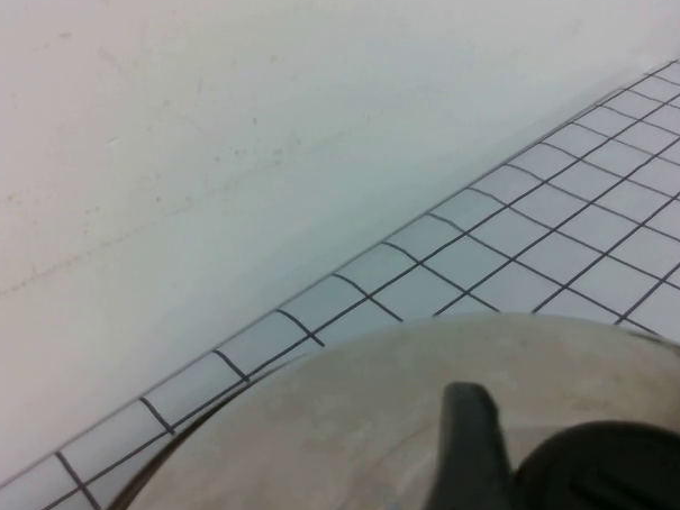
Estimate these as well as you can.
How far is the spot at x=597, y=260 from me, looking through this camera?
487 millimetres.
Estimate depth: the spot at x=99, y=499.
358 millimetres.
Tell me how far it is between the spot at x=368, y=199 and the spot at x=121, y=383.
214 millimetres.
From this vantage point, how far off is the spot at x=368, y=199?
502 millimetres.
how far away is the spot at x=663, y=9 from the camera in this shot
705 millimetres.
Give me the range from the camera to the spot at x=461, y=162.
567 millimetres.
